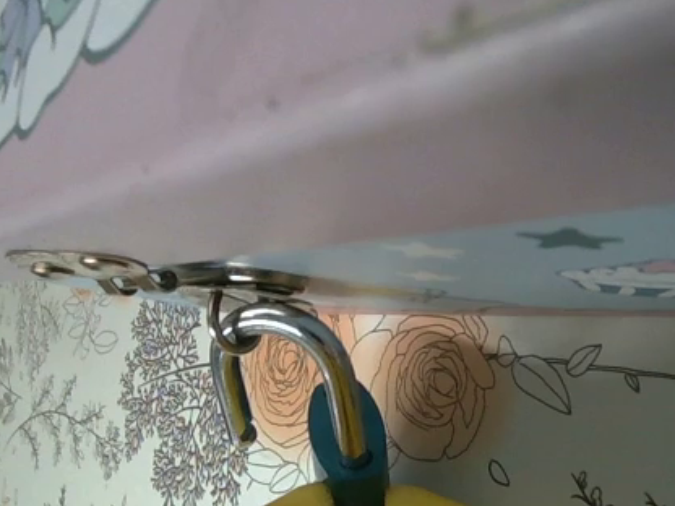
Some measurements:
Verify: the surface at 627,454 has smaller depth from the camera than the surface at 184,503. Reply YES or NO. YES
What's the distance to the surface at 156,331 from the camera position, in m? 0.198 m
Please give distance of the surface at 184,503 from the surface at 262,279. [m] 0.106 m
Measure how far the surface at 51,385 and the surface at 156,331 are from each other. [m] 0.093 m
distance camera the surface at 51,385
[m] 0.260 m
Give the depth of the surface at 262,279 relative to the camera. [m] 0.084 m
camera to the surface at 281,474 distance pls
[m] 0.137 m
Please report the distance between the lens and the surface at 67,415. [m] 0.241 m
